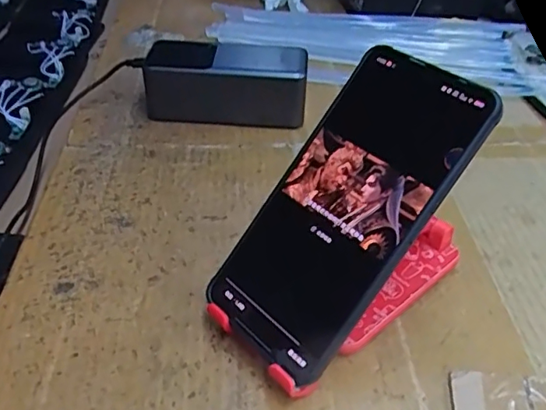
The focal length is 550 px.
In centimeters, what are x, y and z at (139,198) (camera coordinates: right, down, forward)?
(-9.2, -0.5, 38.2)

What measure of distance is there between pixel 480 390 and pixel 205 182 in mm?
222

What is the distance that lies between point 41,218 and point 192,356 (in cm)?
15.5

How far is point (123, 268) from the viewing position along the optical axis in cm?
33.3

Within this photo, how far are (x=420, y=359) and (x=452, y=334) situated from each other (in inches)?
1.02

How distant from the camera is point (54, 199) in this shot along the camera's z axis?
15.11 inches

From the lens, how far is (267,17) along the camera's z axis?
0.608m

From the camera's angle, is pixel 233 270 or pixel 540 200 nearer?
pixel 233 270

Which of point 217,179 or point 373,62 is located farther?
point 217,179

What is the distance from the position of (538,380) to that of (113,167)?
0.306 m

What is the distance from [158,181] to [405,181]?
200 mm

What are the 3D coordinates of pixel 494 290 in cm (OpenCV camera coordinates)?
(13.0, 5.0, 32.5)

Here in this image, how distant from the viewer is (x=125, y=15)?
2.021ft

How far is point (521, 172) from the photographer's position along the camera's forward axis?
1.378 feet

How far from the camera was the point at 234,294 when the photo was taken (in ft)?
0.939

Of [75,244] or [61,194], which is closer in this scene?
[75,244]

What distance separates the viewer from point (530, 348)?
11.56 inches

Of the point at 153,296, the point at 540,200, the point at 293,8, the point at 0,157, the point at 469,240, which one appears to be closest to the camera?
the point at 153,296

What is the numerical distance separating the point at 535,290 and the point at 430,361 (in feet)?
0.293

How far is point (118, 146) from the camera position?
427 mm

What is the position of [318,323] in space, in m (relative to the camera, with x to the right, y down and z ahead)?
(0.021, 0.056, 0.259)

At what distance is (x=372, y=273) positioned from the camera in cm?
25.4

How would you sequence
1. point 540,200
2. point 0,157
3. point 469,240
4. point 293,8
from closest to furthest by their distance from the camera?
point 469,240 < point 540,200 < point 0,157 < point 293,8
